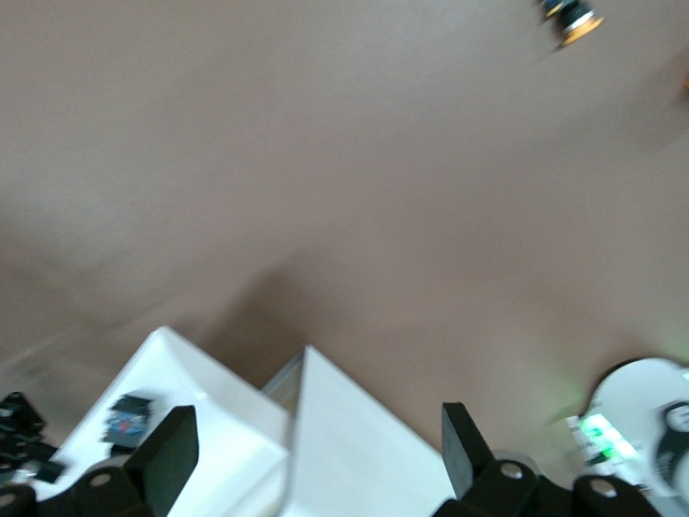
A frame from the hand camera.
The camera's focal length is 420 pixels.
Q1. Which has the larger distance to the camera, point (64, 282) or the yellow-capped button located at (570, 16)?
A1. Point (64, 282)

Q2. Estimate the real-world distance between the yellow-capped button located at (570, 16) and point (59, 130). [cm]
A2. 60.1 centimeters

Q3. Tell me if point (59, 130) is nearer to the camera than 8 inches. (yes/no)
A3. No

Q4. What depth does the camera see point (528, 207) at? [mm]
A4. 545 millimeters

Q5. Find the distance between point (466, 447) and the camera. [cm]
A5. 11.8 centimeters

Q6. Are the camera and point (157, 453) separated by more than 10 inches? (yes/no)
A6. No

